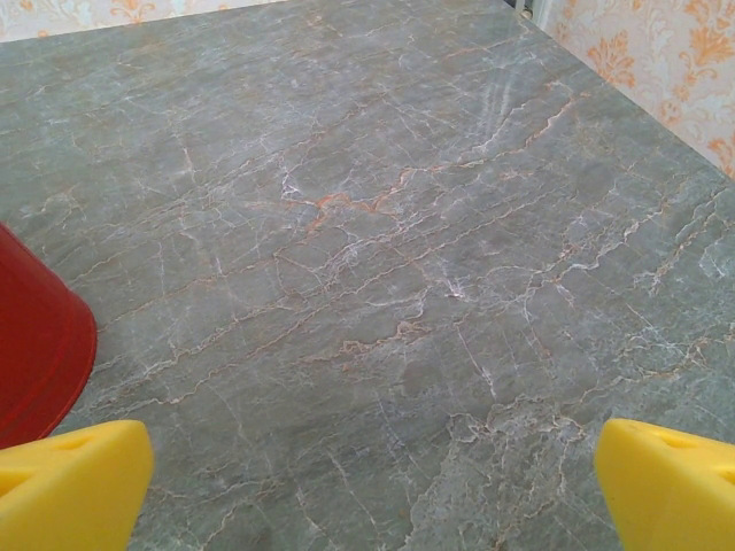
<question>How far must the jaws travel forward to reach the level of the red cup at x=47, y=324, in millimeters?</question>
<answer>Estimated 61 millimeters.</answer>
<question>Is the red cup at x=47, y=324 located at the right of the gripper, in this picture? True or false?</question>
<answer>False</answer>
